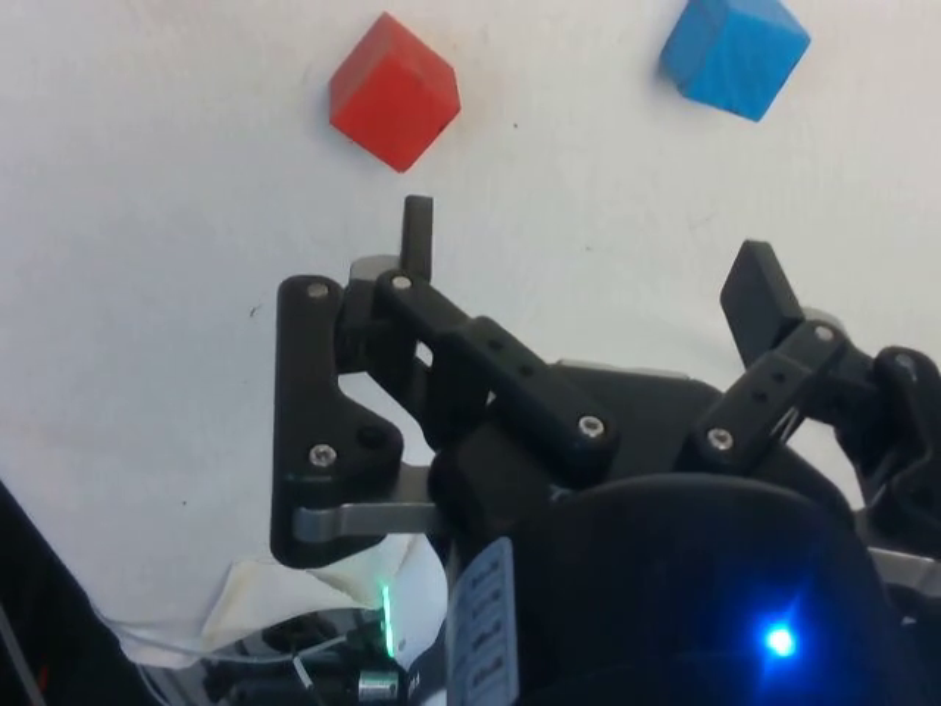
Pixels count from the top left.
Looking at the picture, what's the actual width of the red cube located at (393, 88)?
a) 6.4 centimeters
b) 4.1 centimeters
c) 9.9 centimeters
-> a)
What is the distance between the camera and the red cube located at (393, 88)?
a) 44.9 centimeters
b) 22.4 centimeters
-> a)
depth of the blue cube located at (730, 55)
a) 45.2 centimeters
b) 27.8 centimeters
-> a)
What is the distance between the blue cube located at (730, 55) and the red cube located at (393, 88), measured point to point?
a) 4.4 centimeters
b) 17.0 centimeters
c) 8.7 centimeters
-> b)
